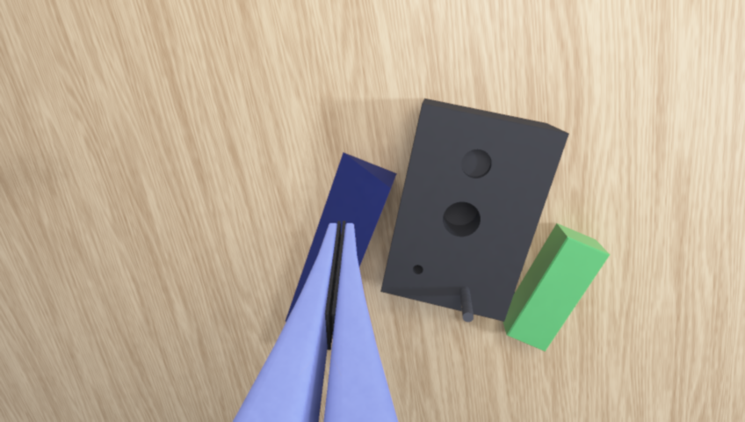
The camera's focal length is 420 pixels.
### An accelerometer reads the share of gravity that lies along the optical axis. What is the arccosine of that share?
20°

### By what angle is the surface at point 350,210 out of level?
45°

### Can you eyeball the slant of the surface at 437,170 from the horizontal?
0°

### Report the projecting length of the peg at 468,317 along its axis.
1 in

